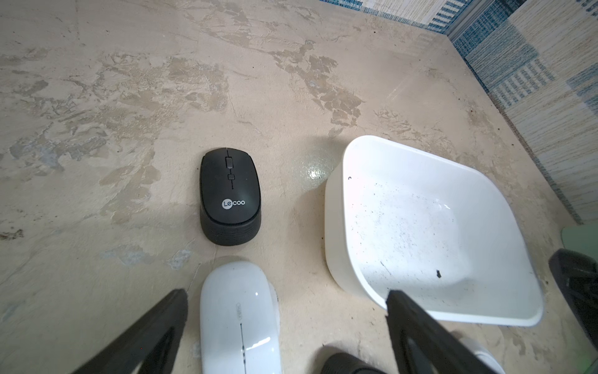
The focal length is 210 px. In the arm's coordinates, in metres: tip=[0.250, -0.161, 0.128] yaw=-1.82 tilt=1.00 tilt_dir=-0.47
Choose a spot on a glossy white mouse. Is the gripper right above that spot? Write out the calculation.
Glossy white mouse: pixel (239, 317)
Spot straight below the gripper: (256, 301)
Gap right in the image: about -0.013 m
Gap up in the image: about -0.010 m
Image right, in the arm's axes = (cos(yaw), sin(yaw)) = (cos(-1.82), sin(-1.82)) = (-0.247, -0.969)
Image up, in the arm's axes = (-sin(yaw), cos(yaw)) = (0.969, -0.247)
Move = gap right * image right + gap up * image up = -0.013 * (-0.247, -0.969) + (-0.010) * (0.969, -0.247) = (-0.006, 0.015) m
New position = tip + move = (0.250, -0.161) + (-0.006, 0.015) = (0.244, -0.146) m
Length of the move = sqrt((-0.006)^2 + 0.015^2) = 0.016 m
Lined up (within 0.02 m)? 0.016 < 0.02, so yes
